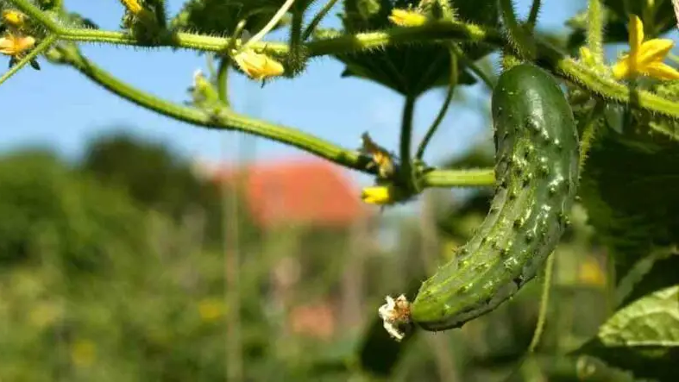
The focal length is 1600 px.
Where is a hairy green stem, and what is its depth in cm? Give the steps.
Pixel: (216, 120)
Edge pixels: (63, 61), (374, 170)
Apparent span = √((374 − 63)² + (170 − 61)²) = 330 px
Actual span ≈ 13.8 cm
Depth = focal length × actual span / apparent span = 1600 × 13.8 / 330 = 66.9 cm
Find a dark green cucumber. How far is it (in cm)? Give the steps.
Pixel: (514, 203)
Edge pixels: (458, 325), (556, 84)
Apparent span = √((556 − 458)² + (325 − 84)²) = 260 px
Actual span ≈ 9.0 cm
Depth = focal length × actual span / apparent span = 1600 × 9.0 / 260 = 55.4 cm
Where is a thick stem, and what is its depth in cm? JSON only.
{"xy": [597, 9], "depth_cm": 63.9}
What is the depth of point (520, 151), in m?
0.561
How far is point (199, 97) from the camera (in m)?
0.681
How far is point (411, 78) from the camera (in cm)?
71.2
